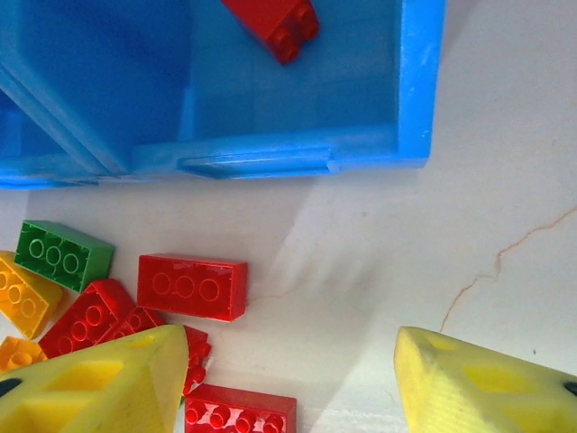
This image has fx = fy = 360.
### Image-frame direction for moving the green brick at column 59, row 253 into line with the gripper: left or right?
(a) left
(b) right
b

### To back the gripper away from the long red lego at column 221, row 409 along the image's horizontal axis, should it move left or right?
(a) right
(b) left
a

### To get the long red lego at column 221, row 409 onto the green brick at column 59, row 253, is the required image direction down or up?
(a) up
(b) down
a

